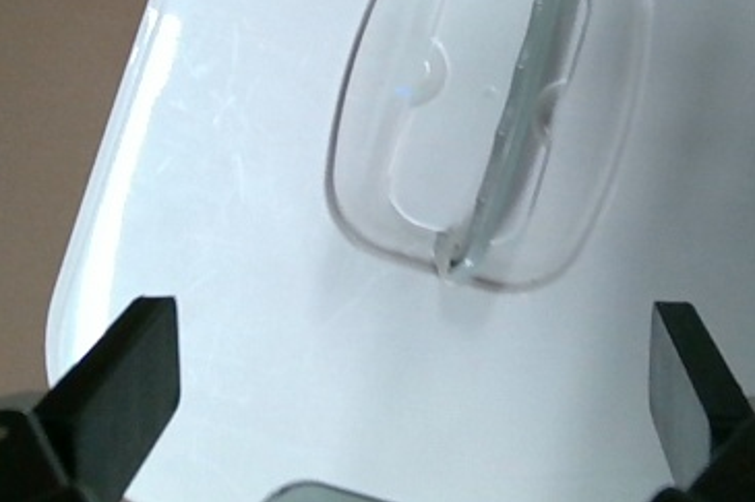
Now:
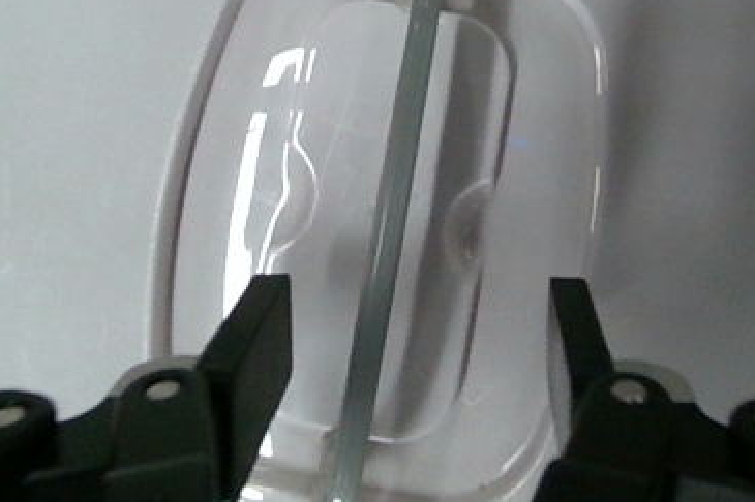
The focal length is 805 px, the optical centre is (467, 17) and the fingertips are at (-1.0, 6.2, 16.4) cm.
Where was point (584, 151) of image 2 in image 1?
[630, 69]
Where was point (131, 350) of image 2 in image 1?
[313, 164]
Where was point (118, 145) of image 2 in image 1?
[313, 26]
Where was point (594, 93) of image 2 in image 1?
[641, 32]
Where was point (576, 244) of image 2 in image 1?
[616, 129]
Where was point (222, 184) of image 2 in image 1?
[380, 62]
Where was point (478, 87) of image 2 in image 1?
[566, 18]
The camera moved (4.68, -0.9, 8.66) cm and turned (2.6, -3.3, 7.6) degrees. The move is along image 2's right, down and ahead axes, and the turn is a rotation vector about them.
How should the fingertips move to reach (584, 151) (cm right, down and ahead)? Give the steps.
In image 1: (630, 69)
Lens distortion: small
Without the rotation = (630, 69) rotated by (-2.6, 3.3, -7.6) degrees = (687, 81)
Parallax in x = 687 - 584 = 103 px
Pixels from centre = 687 - 467 = 220 px
Depth = (focal length * move right - pixels from centre * move ahead) / parallax = (805 * 4.68 - 220 * 8.66) / 103 = (3767.4 - 1905.2) / 103 = 1862.2 / 103 = 18.1 cm
Right of the camera = (x - centre x) * depth / focal length = (584 - 467) * 18.1 / 805 = 2.6 cm
Down from the camera = (y - centre y) * depth / focal length = (151 - 17) * 18.1 / 805 = 3.0 cm
Offset = (right, down, depth) - fingertips = (2.6, 3.0, 18.1) - (-1.0, 6.2, 16.4) = (3.6, -3.2, 1.7) cm
Between the fingers? no
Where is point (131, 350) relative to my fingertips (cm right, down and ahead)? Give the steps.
In image 1: (313, 164)
Lens distortion: small
Without the rotation = (313, 164) rotated by (-2.6, 3.3, -7.6) degrees = (382, 217)
Parallax in x = 382 - 131 = 251 px
Pixels from centre = 382 - 467 = -85 px
Depth = (focal length * move right - pixels from centre * move ahead) / parallax = (805 * 4.68 - (-85) * 8.66) / 251 = (3767.4 - (-736.1)) / 251 = 4503.5 / 251 = 17.9 cm
Right of the camera = (x - centre x) * depth / focal length = (131 - 467) * 17.9 / 805 = -7.5 cm
Down from the camera = (y - centre y) * depth / focal length = (350 - 17) * 17.9 / 805 = 7.4 cm
Offset = (right, down, depth) - fingertips = (-7.5, 7.4, 17.9) - (-1.0, 6.2, 16.4) = (-6.5, 1.2, 1.5) cm
Between the fingers? no
